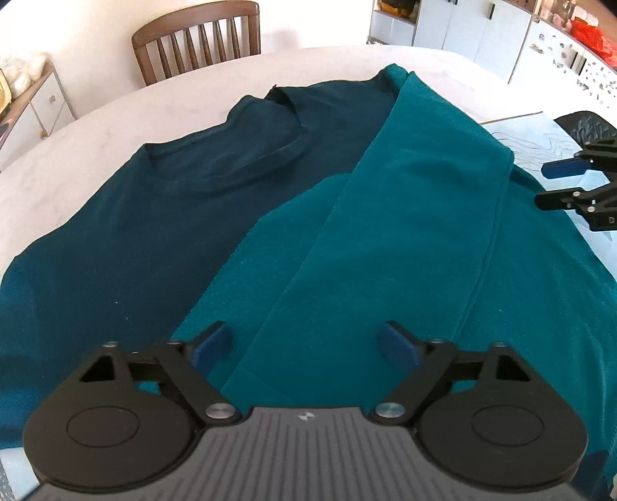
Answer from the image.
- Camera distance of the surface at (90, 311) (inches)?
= 6.1
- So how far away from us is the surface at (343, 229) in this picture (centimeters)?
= 19.4
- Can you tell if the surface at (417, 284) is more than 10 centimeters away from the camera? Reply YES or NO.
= YES
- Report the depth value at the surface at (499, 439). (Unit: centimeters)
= 4.2
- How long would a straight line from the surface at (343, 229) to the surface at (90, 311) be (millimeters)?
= 187
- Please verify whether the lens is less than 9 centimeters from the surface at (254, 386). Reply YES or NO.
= NO
